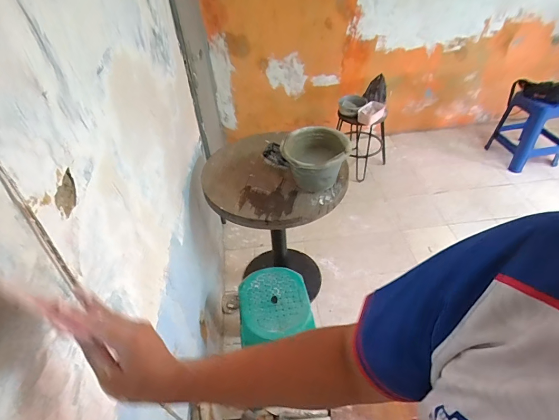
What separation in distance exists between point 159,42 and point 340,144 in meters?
0.748

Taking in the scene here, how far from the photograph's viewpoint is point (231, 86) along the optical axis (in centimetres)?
269.6

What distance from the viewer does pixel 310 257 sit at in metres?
2.049

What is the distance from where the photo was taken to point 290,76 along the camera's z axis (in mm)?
2618

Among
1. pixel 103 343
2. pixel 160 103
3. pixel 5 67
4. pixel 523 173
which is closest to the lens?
pixel 103 343

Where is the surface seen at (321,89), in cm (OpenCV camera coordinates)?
(33.4, -96.0, 275.7)

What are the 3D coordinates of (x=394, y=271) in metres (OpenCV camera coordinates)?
(0.666, 0.355, 2.000)

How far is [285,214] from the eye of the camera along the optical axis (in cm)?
120.6

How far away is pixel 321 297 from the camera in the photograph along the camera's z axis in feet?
5.832

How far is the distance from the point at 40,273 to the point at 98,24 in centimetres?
52.4

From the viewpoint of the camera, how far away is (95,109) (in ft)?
2.092

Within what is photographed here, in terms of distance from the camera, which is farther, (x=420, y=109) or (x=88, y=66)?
(x=420, y=109)

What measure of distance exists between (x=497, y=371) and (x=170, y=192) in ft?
3.298

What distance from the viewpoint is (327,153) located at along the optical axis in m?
1.410

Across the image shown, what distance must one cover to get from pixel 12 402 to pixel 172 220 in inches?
28.54

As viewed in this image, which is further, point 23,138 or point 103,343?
point 23,138

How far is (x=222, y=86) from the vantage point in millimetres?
2630

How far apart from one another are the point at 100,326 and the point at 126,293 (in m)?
0.344

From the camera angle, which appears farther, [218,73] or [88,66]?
[218,73]

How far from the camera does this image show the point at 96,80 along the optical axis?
0.659 m

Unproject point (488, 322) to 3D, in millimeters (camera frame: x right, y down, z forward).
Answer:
(130, 70, 216)

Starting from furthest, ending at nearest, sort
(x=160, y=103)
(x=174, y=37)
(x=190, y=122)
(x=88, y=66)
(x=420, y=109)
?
(x=420, y=109) > (x=190, y=122) > (x=174, y=37) > (x=160, y=103) > (x=88, y=66)

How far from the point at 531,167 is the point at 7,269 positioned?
2.840m
